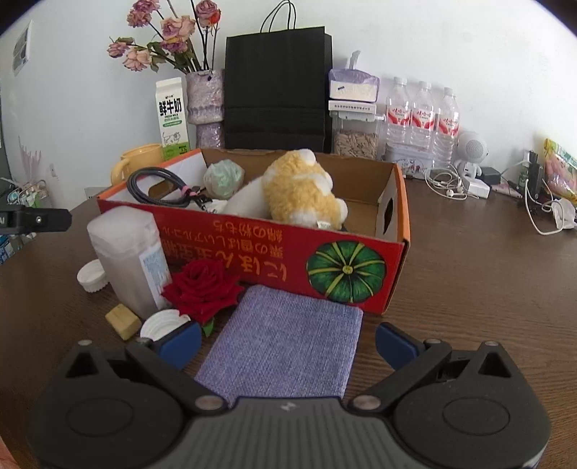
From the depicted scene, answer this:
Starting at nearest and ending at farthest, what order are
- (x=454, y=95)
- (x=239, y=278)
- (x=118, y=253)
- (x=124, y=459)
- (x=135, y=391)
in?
(x=124, y=459)
(x=135, y=391)
(x=118, y=253)
(x=239, y=278)
(x=454, y=95)

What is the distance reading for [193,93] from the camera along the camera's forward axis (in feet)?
1.82

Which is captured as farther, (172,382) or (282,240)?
(282,240)

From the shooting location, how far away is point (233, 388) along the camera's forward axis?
0.15 metres

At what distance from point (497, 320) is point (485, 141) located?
524 mm

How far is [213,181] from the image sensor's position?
0.38m

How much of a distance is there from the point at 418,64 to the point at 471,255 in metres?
0.51

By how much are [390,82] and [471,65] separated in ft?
0.77

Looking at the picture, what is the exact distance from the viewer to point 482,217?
1.243 feet

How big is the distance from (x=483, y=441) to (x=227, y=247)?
0.21 m

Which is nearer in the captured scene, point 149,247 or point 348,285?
point 149,247

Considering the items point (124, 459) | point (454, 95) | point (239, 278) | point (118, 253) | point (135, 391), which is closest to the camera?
point (124, 459)

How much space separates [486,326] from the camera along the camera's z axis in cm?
19.1

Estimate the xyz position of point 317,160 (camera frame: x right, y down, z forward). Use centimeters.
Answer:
(4.0, -14.7, 37.4)

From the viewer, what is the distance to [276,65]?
48.9 cm

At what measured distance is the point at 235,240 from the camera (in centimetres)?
21.1

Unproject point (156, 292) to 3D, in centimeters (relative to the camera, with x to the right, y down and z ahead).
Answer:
(-10.6, 2.5, 19.4)

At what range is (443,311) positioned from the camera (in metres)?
0.21

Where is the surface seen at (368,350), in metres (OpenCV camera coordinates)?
(0.058, 0.066, 0.184)

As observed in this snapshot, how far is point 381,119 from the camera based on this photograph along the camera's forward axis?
1.585ft

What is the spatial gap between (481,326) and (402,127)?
51.5 centimetres

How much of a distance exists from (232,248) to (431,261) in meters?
0.21

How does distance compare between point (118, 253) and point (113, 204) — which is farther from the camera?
point (113, 204)
